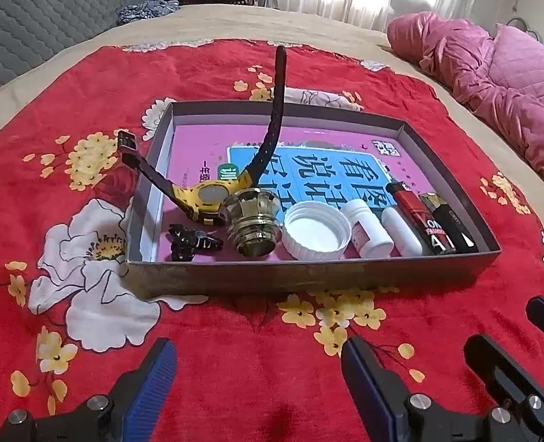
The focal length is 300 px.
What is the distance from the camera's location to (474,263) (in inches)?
8.36

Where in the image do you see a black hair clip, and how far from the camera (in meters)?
(194,243), 0.195 meters

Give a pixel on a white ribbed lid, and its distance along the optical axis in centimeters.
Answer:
[317, 231], 22.1 centimeters

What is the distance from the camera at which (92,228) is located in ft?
0.650

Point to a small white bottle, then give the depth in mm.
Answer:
(367,228), 210 mm

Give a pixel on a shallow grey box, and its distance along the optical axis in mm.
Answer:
[313, 272], 183 mm

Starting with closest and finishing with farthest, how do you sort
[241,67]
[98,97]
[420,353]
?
[420,353], [98,97], [241,67]

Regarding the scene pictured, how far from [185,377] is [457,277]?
23.5cm

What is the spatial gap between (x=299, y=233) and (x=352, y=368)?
132mm

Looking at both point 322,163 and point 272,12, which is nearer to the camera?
point 322,163

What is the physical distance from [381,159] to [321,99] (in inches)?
5.67

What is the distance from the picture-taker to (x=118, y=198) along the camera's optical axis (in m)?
0.227

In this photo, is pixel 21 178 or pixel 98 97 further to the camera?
pixel 98 97

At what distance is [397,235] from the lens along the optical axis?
22.5 cm

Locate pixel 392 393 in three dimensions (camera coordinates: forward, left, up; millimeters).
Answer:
(73, -37, -50)

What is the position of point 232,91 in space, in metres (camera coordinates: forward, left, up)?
(0.407, 0.055, 0.191)

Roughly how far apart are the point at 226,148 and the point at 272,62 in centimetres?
31.5

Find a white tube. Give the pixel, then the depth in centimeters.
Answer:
(403, 231), 22.3 centimeters

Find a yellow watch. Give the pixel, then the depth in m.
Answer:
(206, 197), 0.222 m

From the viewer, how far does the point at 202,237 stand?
0.199 metres

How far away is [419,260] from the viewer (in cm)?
19.1

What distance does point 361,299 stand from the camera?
0.207 m

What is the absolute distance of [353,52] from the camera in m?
0.810
